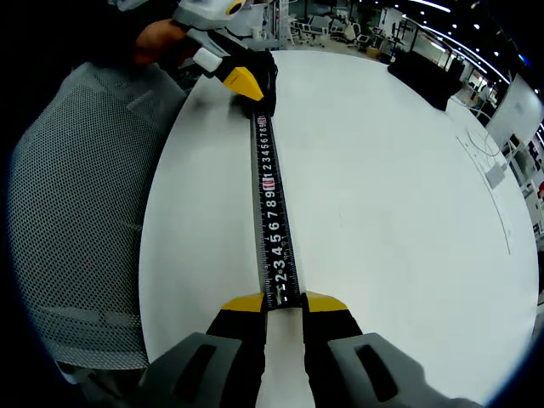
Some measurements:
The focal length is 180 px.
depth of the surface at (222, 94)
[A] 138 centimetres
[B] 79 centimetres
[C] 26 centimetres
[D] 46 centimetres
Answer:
C
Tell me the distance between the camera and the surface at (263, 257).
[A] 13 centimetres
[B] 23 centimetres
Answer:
A
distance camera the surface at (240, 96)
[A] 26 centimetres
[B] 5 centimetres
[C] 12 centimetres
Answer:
A
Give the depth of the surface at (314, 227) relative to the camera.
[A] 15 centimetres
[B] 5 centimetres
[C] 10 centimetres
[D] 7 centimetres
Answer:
A
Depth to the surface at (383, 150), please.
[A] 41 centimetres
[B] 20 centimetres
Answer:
B
